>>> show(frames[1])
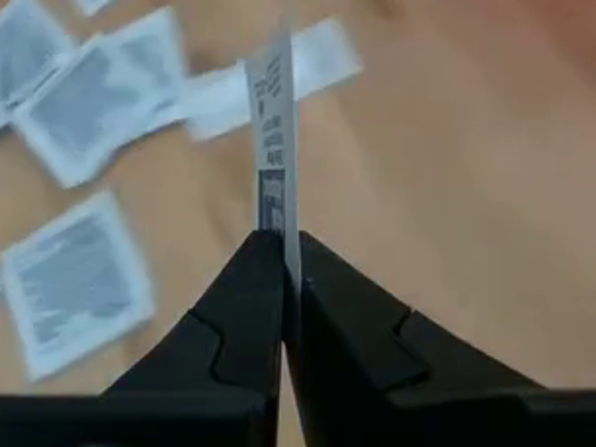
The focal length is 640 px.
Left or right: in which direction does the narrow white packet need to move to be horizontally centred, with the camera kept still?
right
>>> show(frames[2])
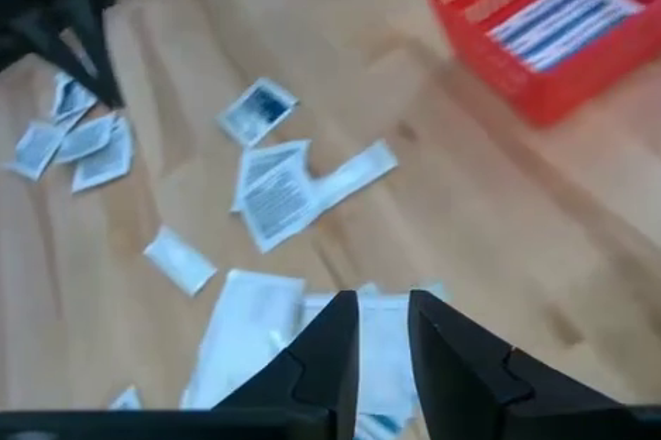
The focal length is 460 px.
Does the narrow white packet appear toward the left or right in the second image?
left
